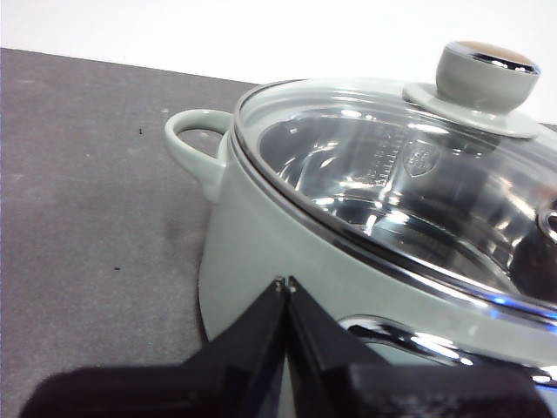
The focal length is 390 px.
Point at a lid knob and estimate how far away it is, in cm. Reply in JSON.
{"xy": [484, 77], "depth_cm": 17.9}
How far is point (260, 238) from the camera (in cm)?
17.6
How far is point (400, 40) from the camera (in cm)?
78.2
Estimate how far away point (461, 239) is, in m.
0.31
